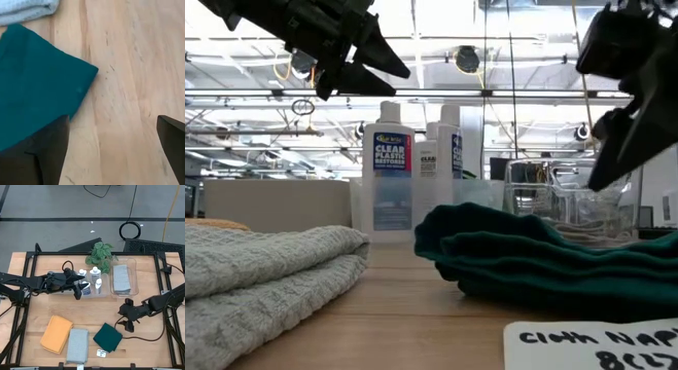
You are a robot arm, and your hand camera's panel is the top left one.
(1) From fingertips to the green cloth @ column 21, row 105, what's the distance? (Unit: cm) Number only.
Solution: 11.1
